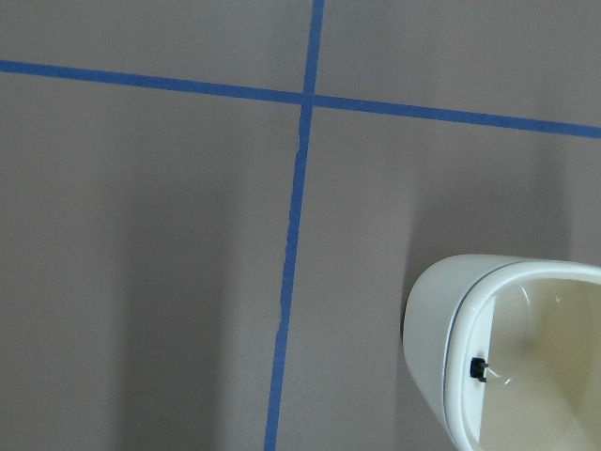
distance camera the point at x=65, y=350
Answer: Around 14.8 inches.
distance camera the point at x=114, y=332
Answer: Around 14.9 inches.
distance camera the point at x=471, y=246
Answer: Around 15.2 inches.
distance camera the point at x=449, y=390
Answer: Around 9.9 inches.
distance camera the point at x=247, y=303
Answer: Around 15.0 inches.
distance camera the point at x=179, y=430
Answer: Around 14.9 inches.
